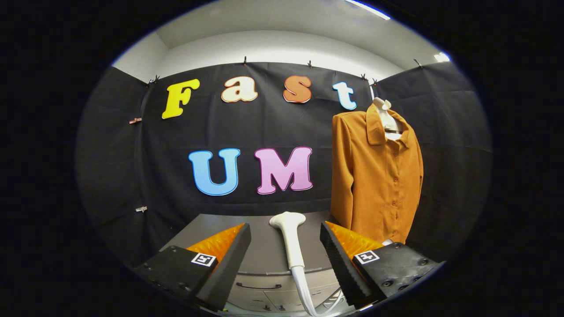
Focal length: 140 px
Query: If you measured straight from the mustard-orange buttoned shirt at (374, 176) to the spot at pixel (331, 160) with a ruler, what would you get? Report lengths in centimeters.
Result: About 56.7 centimetres.
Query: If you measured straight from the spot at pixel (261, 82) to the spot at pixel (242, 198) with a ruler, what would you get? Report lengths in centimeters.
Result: About 86.6 centimetres.
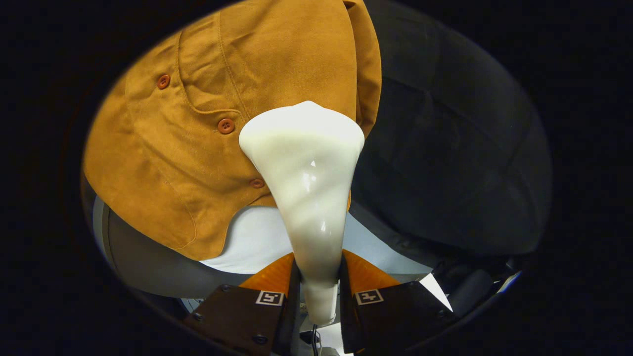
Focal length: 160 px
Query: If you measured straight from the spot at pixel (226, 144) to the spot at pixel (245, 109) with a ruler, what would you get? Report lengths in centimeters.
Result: About 3.8 centimetres.
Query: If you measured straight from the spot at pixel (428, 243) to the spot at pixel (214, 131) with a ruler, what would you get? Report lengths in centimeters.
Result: About 80.9 centimetres.
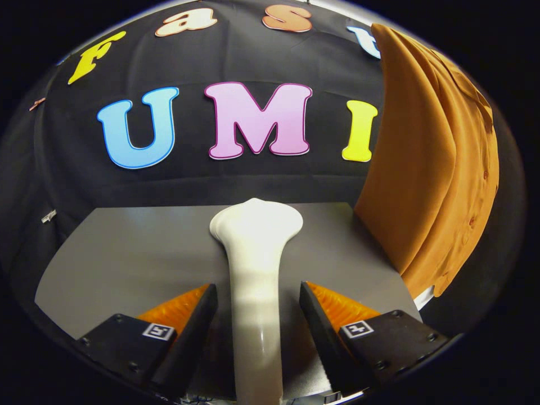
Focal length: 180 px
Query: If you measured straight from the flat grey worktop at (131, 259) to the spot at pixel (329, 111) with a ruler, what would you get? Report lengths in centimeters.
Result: About 72.6 centimetres.
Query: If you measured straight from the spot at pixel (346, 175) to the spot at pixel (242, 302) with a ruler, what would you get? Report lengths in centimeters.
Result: About 72.6 centimetres.
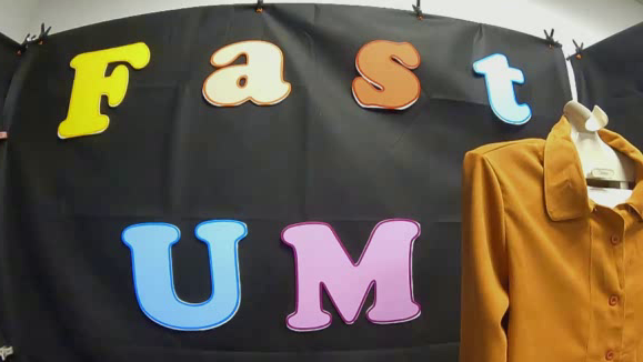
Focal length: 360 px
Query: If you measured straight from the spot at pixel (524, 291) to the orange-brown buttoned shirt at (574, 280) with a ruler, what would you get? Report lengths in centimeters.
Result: About 7.8 centimetres.
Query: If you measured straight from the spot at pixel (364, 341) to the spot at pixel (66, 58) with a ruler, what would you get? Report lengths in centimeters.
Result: About 135.3 centimetres.
